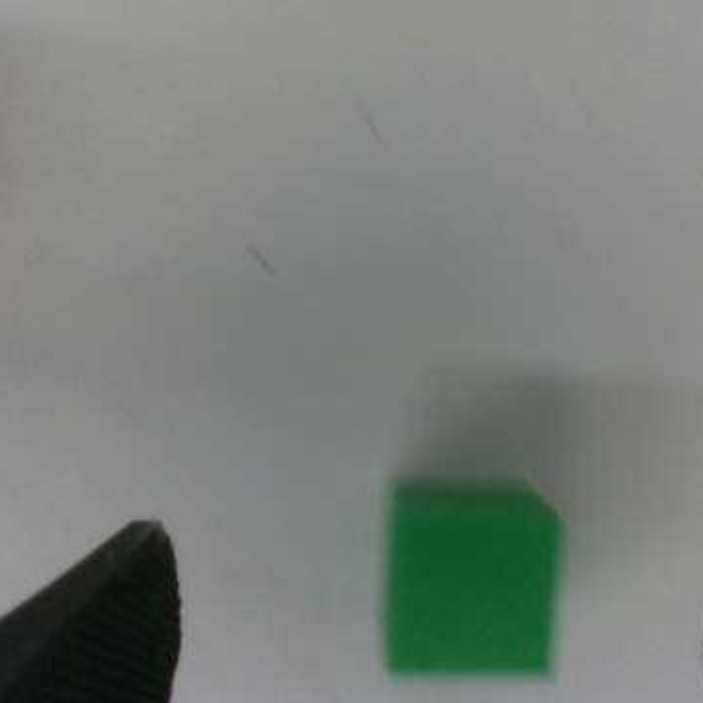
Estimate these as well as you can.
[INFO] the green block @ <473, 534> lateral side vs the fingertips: right
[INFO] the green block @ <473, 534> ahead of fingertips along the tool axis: 11 cm
